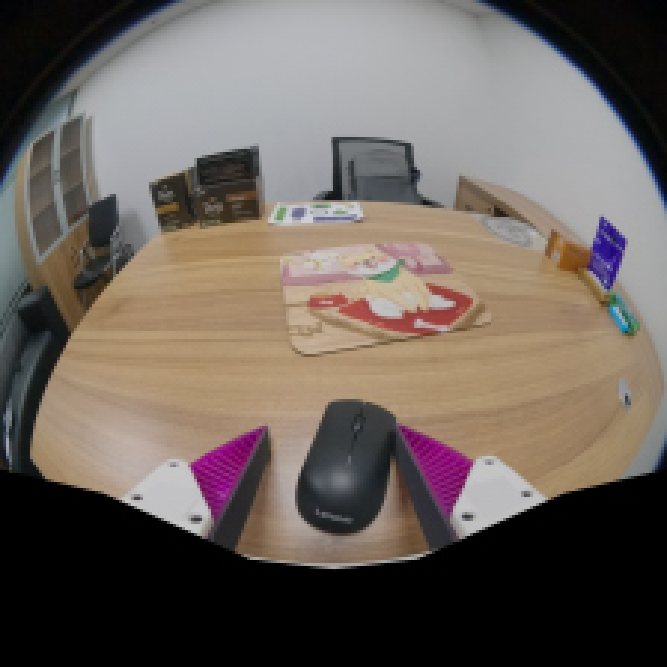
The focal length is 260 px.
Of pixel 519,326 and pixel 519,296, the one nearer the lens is pixel 519,326.
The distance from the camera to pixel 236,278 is 355 millimetres.
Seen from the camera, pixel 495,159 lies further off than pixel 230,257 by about 837 millimetres.
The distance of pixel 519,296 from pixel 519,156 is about 1593 millimetres.
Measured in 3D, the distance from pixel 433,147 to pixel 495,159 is 495 millimetres.
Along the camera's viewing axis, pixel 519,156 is 1037 millimetres out.
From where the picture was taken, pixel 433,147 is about 1281 millimetres away.
